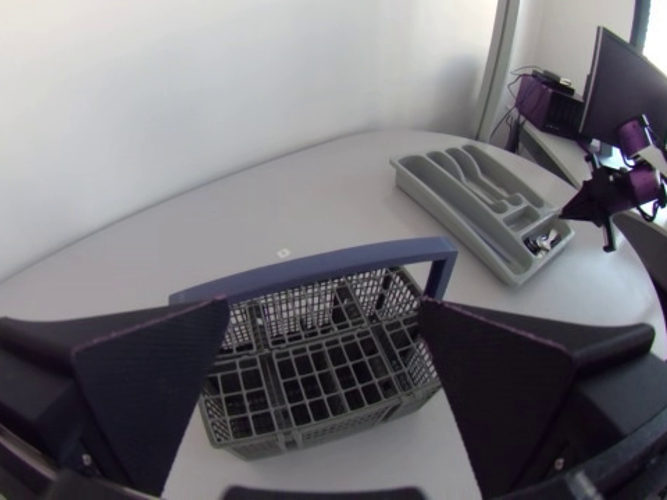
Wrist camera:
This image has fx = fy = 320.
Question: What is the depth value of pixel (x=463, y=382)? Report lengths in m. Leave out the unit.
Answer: 0.078

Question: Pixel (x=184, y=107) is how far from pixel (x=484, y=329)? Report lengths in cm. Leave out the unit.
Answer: 60.5

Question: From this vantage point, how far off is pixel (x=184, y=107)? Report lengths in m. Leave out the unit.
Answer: 0.499

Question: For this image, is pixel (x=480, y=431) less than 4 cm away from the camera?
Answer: no

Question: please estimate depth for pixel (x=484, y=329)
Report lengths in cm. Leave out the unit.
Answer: 7.0

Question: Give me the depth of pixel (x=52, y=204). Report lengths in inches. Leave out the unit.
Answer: 16.0

